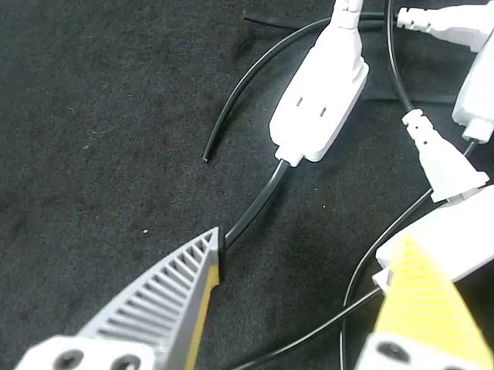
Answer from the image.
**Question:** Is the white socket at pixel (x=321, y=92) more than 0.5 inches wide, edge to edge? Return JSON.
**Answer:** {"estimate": true}

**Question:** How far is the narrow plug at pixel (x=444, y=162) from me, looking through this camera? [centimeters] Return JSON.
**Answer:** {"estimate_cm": 14.2}

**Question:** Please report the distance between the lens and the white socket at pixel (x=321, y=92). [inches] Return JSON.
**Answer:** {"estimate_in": 6.3}

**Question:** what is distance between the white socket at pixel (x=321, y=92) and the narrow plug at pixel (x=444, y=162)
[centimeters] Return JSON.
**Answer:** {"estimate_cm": 5.8}

